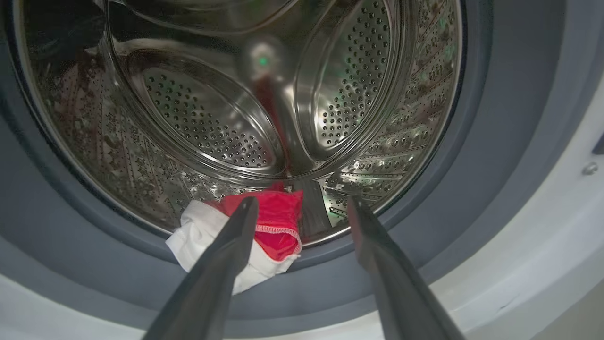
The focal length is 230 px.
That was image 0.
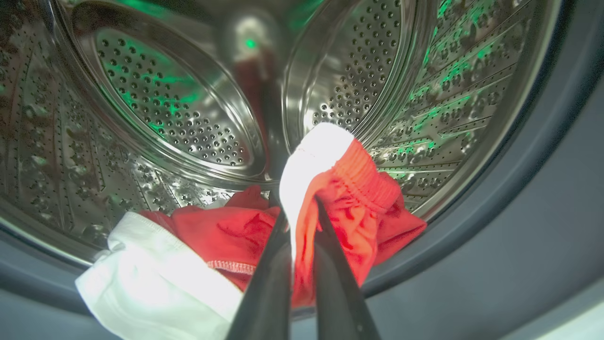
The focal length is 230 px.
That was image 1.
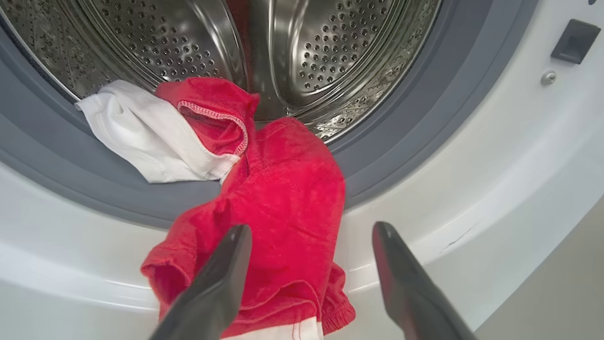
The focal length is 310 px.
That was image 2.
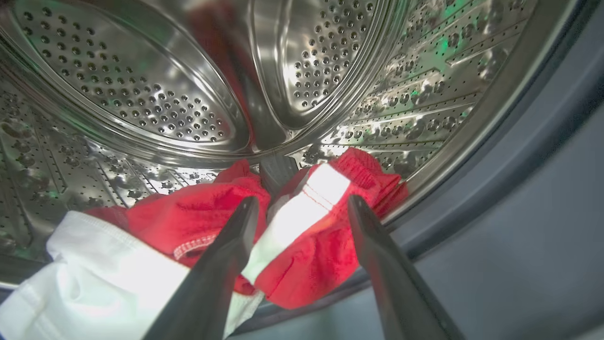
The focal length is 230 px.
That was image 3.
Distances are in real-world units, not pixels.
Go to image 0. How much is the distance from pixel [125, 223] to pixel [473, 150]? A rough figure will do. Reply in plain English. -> The Euclidean distance from pixel [125, 223] to pixel [473, 150] measures 29 cm.
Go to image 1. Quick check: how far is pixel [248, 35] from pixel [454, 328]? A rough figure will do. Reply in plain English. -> distance from pixel [248, 35] to pixel [454, 328] is roughly 39 cm
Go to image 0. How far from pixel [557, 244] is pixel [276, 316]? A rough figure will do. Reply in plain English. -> The segment joining pixel [276, 316] and pixel [557, 244] has a length of 23 cm.
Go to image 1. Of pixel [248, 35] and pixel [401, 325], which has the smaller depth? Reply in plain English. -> Of pixel [248, 35] and pixel [401, 325], the lower depth value goes to pixel [401, 325].
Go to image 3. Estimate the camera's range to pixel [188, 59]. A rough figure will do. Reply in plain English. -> Measured from the camera, pixel [188, 59] is 32 cm away.
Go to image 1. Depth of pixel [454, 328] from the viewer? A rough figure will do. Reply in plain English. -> From where the picture was taken, pixel [454, 328] is about 12 cm away.
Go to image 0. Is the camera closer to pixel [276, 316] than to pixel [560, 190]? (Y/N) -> N
